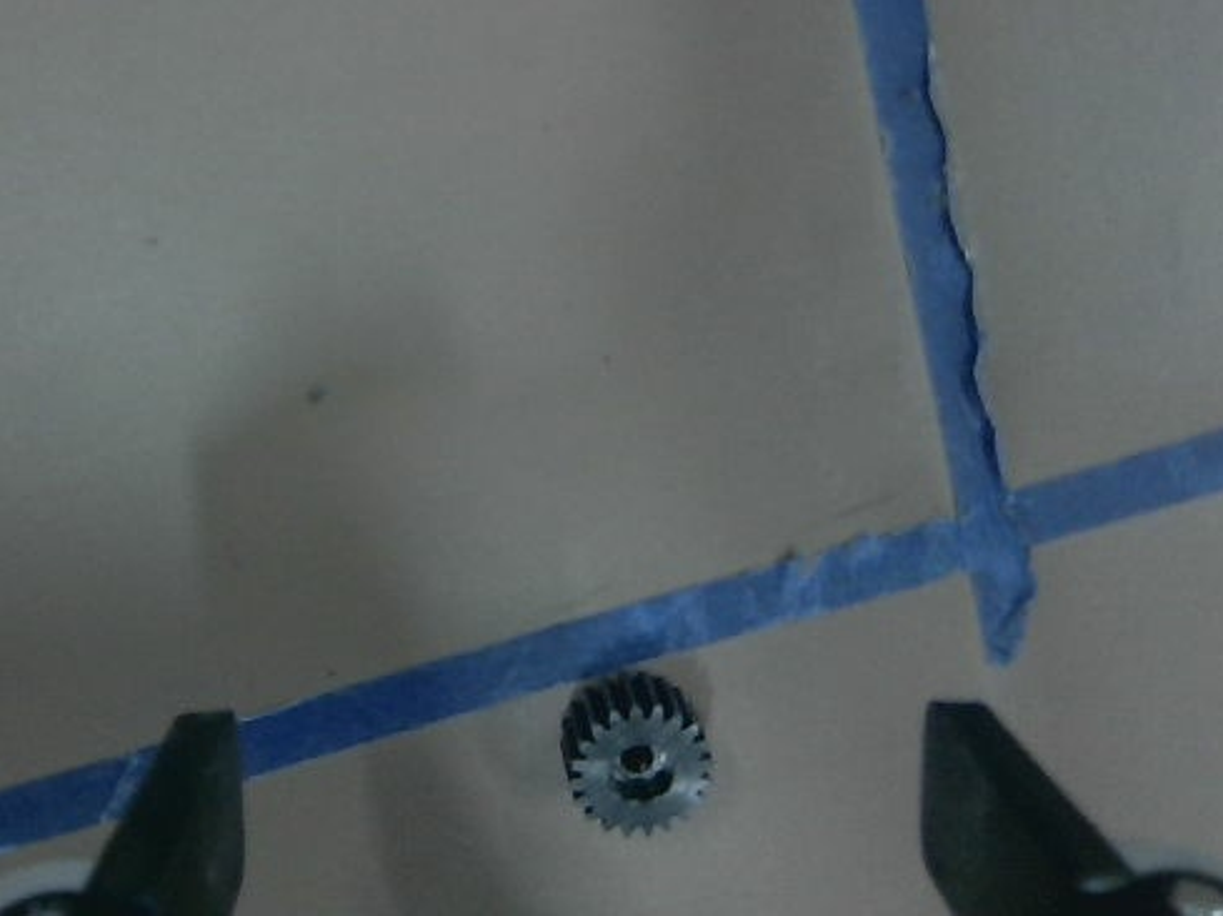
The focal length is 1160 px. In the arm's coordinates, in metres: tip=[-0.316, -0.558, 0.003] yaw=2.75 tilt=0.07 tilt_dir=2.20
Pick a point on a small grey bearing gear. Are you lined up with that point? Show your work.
Small grey bearing gear: at (636, 754)
Going straight down, the gripper lands at: (557, 669)
Offset right in the picture: about 0.011 m
Offset up in the picture: about -0.012 m
Picture right, in the arm's axes = (cos(yaw), sin(yaw)) = (cos(2.75), sin(2.75)) = (-0.924, 0.382)
Picture up, in the arm's axes = (-sin(yaw), cos(yaw)) = (-0.382, -0.924)
Move = offset right * picture right + offset up * picture up = 0.011 * (-0.924, 0.382) + (-0.012) * (-0.382, -0.924) = (-0.006, 0.015) m
New position = tip + move = (-0.316, -0.558) + (-0.006, 0.015) = (-0.322, -0.543) m
Length of the move = sqrt((-0.006)^2 + 0.015^2) = 0.016 m
Lined up (within 0.02 m)? 0.016 < 0.02, so yes
